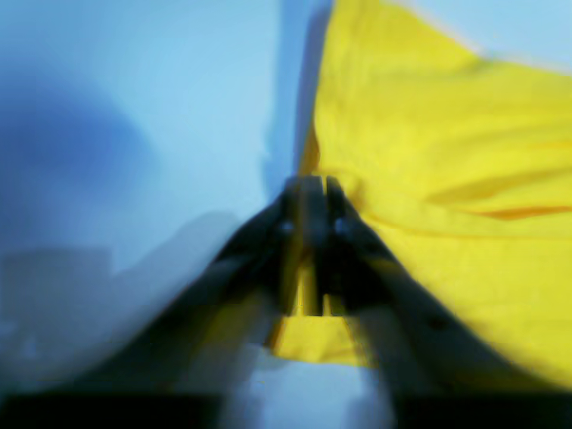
The distance from the camera to the spot at pixel (x=75, y=139) comes out to eighteen centimetres.
The spot at pixel (x=476, y=221) is at a depth of eighteen centimetres.
The distance of the spot at pixel (x=89, y=292) from the spot at pixel (x=75, y=139) is about eight centimetres.
In camera coordinates, the spot at pixel (x=260, y=389) has a depth of nineteen centimetres.
The estimated depth of the spot at pixel (x=96, y=170) from the camera is eighteen centimetres.
